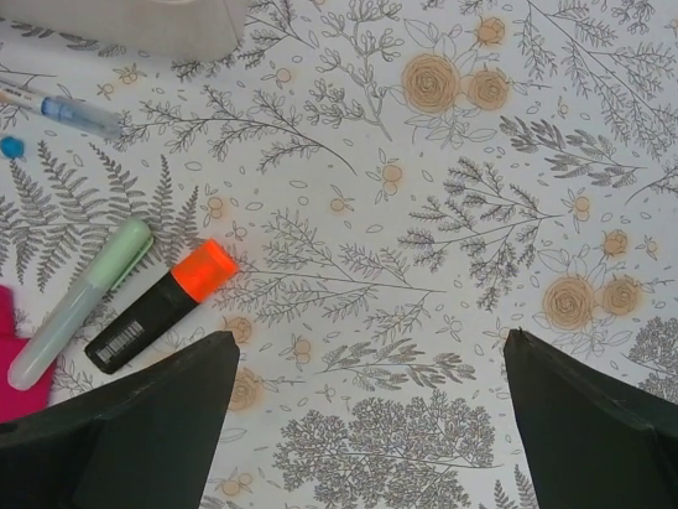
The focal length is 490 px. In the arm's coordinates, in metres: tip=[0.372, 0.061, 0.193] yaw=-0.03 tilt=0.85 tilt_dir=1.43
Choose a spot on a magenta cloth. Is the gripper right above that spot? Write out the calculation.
Magenta cloth: pixel (0, 404)
Where the gripper would land: (338, 298)
Error right in the image ≈ -0.204 m
Error up in the image ≈ -0.062 m
Image right, in the arm's axes = (cos(yaw), sin(yaw)) = (cos(-0.03), sin(-0.03)) = (1.000, -0.030)
Image up, in the arm's axes = (-sin(yaw), cos(yaw)) = (0.030, 1.000)
Move = error right · image right + error up · image up = -0.204 · (1.000, -0.030) + (-0.062) · (0.030, 1.000) = (-0.206, -0.056) m
Target = tip + move = (0.372, 0.061) + (-0.206, -0.056) = (0.166, 0.005) m
Length of the move = √((-0.206)² + (-0.056)²) = 0.213 m
Lined up (within 0.02 m)? 0.213 ≥ 0.02, so no
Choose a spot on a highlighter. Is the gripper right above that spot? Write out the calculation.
Highlighter: pixel (207, 268)
Where the gripper would land: (338, 298)
Error right in the image ≈ -0.082 m
Error up in the image ≈ 0.021 m
Image right, in the arm's axes = (cos(yaw), sin(yaw)) = (cos(-0.03), sin(-0.03)) = (1.000, -0.030)
Image up, in the arm's axes = (-sin(yaw), cos(yaw)) = (0.030, 1.000)
Move = error right · image right + error up · image up = -0.082 · (1.000, -0.030) + 0.021 · (0.030, 1.000) = (-0.081, 0.023) m
Target = tip + move = (0.372, 0.061) + (-0.081, 0.023) = (0.291, 0.084) m
Length of the move = √((-0.081)² + 0.023²) = 0.084 m
Lined up (within 0.02 m)? 0.084 ≥ 0.02, so no
